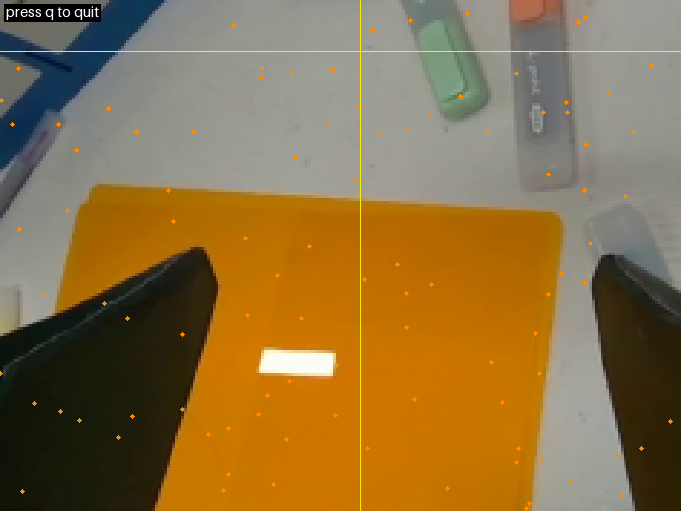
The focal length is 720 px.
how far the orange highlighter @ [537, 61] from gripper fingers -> Distance is 18.8 cm.
